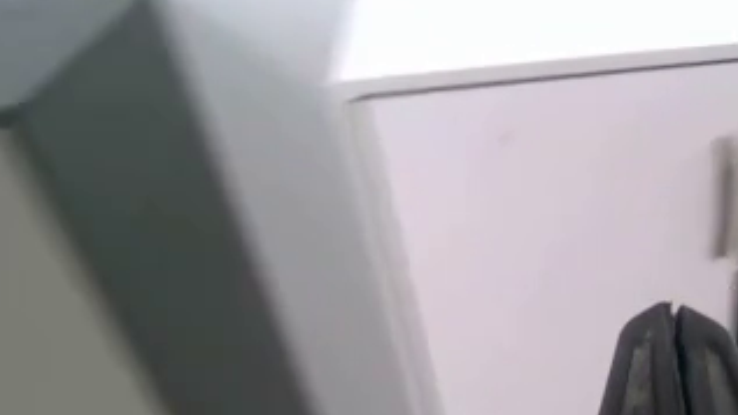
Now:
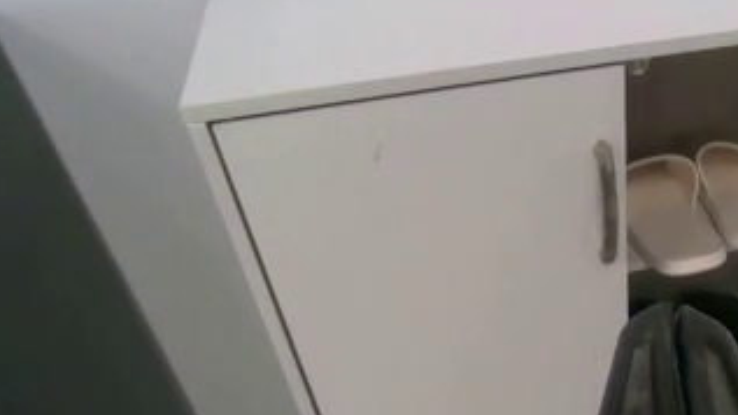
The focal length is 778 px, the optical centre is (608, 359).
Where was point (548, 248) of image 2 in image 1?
[660, 239]
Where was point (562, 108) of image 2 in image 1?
[689, 101]
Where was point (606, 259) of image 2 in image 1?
[715, 255]
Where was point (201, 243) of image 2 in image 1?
[324, 214]
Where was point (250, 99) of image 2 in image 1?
[395, 76]
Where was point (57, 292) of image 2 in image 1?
[196, 250]
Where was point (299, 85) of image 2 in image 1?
[441, 65]
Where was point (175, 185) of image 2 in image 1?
[306, 157]
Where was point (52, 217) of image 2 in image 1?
[197, 181]
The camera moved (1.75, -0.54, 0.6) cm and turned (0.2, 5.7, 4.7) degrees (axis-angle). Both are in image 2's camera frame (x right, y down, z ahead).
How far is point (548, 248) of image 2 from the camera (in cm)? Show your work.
In image 1: (660, 239)
Lens distortion: small
With the camera's turn undone = (660, 239) rotated by (-0.2, -5.7, -4.7) degrees = (573, 241)
Shift in x = 573 − 548 = 25 px
Pixels from centre = 573 − 608 = -35 px
Depth = (focal length × move right − pixels from centre × move ahead) / shift = (778 × 1.75 − (-35) × 0.6) / 25 = (1361.5 − (-21)) / 25 = 1382.5 / 25 = 55.3 cm
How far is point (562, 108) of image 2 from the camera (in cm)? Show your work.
In image 1: (689, 101)
Lens distortion: small
With the camera's turn undone = (689, 101) rotated by (-0.2, -5.7, -4.7) degrees = (590, 102)
Shift in x = 590 − 562 = 28 px
Pixels from centre = 590 − 608 = -18 px
Depth = (focal length × move right − pixels from centre × move ahead) / shift = (778 × 1.75 − (-18) × 0.6) / 28 = (1361.5 − (-10.8)) / 28 = 1372.3 / 28 = 49.0 cm
